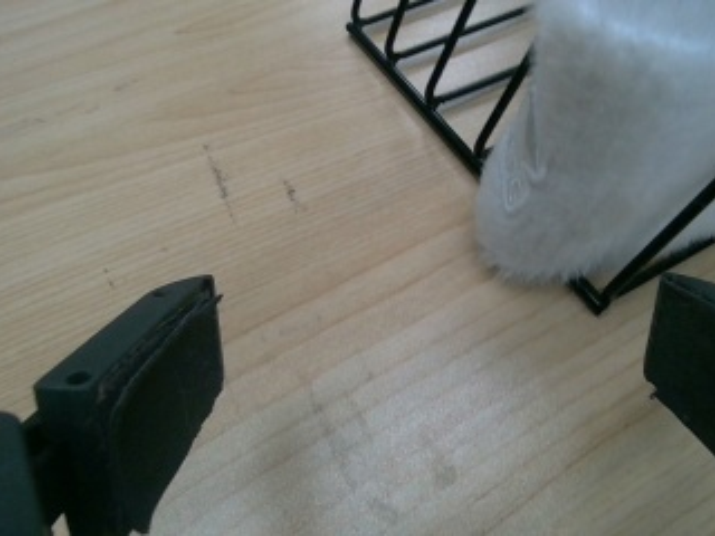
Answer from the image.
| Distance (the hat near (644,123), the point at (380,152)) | 10.0 cm. |
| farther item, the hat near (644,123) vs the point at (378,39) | The point at (378,39). |
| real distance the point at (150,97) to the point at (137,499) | 18.0 cm. |
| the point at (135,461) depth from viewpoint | 6.6 cm. |
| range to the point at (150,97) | 20.4 cm. |
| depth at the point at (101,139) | 19.2 cm. |
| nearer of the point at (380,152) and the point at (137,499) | The point at (137,499). |
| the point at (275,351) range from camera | 13.8 cm. |
